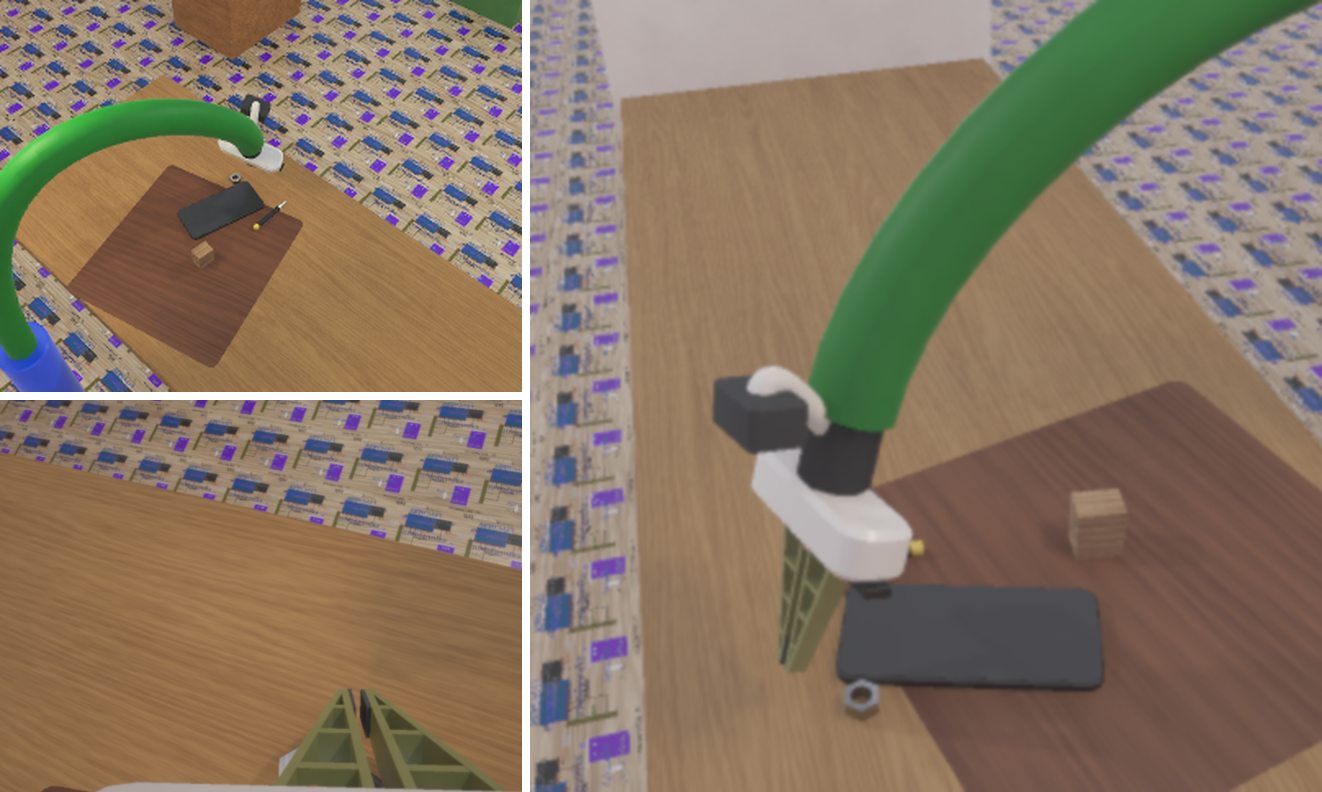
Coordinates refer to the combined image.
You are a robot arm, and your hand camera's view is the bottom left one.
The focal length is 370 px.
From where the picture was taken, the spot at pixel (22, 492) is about 28.3 cm away.
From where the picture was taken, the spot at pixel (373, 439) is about 109.0 cm away.
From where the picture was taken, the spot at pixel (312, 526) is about 20.8 cm away.
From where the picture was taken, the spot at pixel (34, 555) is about 26.2 cm away.
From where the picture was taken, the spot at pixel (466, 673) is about 16.1 cm away.
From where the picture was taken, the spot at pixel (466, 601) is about 17.1 cm away.
